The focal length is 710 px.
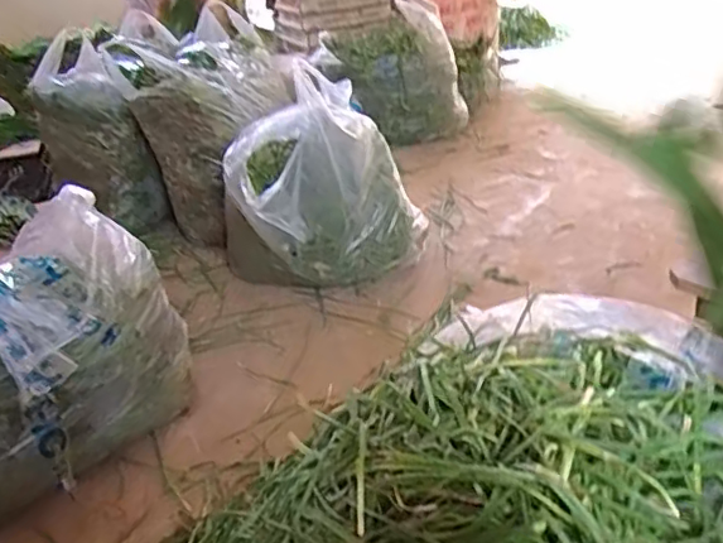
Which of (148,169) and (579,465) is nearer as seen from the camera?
(579,465)

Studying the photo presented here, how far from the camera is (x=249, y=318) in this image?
1.84 meters

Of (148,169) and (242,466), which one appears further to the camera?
(148,169)

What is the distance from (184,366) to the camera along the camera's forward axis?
147.1 cm

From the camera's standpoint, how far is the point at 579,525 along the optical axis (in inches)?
28.79

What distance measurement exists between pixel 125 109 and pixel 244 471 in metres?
1.52

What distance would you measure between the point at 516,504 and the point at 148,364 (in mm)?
860

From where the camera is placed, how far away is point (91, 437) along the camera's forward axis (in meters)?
1.27

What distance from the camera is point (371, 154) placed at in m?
1.83

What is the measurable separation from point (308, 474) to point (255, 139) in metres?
1.15

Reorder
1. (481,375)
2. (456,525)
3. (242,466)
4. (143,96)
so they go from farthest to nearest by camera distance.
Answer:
(143,96) > (242,466) > (481,375) > (456,525)

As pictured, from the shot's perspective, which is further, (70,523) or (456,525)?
(70,523)

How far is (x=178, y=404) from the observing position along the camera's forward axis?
1.47 meters

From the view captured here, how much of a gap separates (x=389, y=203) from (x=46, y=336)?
95.1 cm

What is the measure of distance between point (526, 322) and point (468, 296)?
0.78m

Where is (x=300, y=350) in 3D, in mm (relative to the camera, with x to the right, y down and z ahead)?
(-144, 187, 1675)

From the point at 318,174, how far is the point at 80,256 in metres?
0.62

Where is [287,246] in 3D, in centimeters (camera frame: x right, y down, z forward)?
(-18.8, -6.2, 178.2)

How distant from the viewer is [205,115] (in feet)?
7.04

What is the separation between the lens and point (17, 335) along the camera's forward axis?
115.5 centimetres

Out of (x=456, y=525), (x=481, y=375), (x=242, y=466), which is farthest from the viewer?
(x=242, y=466)

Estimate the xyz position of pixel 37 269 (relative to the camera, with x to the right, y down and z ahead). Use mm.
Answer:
(-570, -3, 1240)

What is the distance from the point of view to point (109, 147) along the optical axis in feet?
8.08
